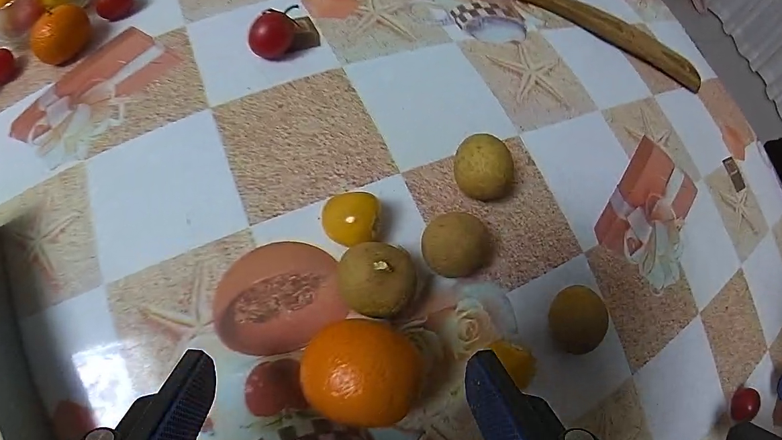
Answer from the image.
Operator: Would the robot find the orange seen at (x=361, y=372) too wide for its fingers, which open to 8.8 cm? Return a boolean.
Robot: false
Operator: with the yellow tomato seen at (x=351, y=217) as reference, is the orange seen at (x=361, y=372) up or down in the image
Robot: down
